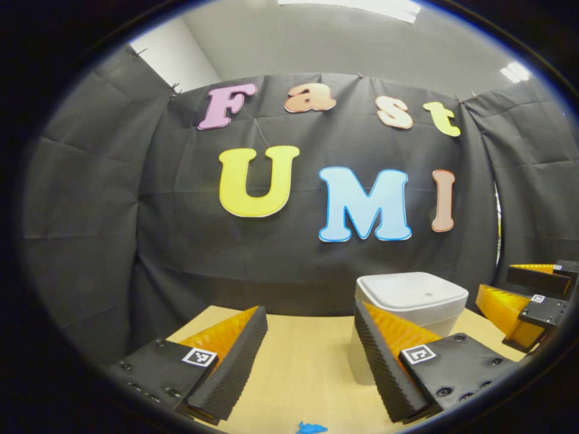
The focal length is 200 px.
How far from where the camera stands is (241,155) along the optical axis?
31.66 inches

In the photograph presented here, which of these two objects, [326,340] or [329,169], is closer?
[326,340]

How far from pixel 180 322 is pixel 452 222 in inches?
59.88

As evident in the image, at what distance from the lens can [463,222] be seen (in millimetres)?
677

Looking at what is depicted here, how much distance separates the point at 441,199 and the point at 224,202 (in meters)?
0.977

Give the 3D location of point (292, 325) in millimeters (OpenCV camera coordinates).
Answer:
(3, 489, 655)

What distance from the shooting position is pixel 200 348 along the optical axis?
74 mm

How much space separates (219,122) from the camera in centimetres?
83.7

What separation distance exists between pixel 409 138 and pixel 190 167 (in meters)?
1.062

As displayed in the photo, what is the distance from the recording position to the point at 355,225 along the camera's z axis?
722mm

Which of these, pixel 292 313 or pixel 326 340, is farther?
pixel 292 313

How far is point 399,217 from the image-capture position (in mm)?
700

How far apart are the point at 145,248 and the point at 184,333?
0.585 metres

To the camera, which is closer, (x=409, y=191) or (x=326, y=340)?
(x=326, y=340)

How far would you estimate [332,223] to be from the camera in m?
0.746

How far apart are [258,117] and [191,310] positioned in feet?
3.725

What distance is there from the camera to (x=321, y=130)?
0.786 meters

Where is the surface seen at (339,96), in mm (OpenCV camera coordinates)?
(238, -705, 781)

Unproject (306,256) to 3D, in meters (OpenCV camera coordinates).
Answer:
(0.068, 0.180, 0.759)

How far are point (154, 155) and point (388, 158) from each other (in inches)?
48.08

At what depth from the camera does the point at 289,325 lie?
660mm
